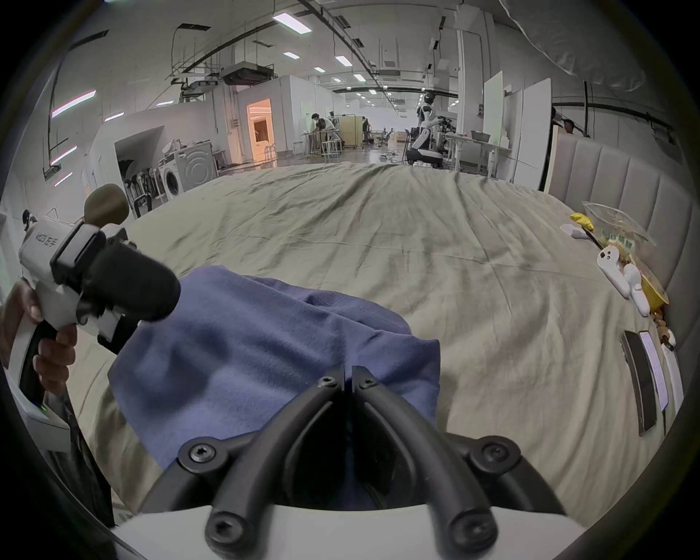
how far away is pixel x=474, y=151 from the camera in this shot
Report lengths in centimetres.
369.5 centimetres
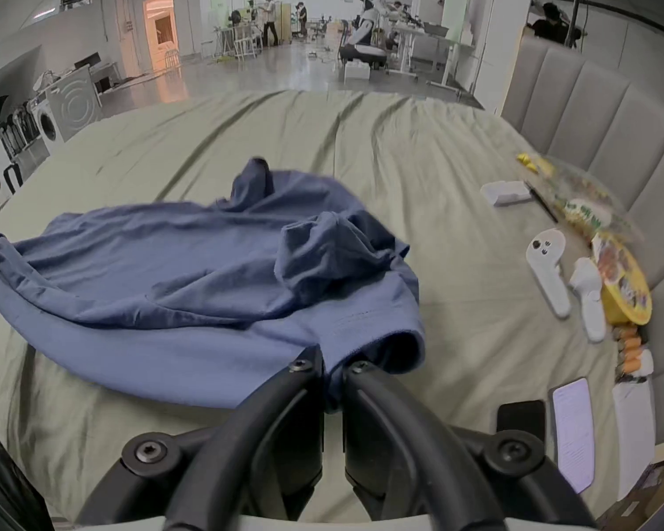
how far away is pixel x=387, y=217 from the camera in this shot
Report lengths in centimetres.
34.7 centimetres
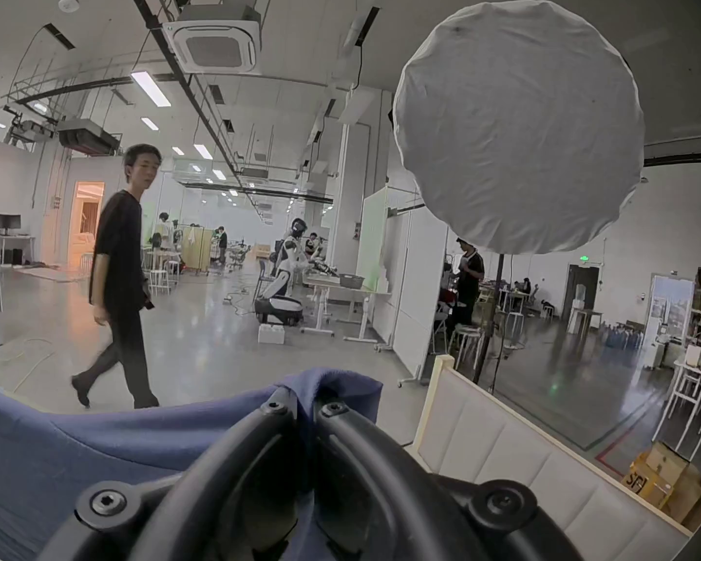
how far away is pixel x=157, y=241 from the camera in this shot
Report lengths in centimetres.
476.8 centimetres
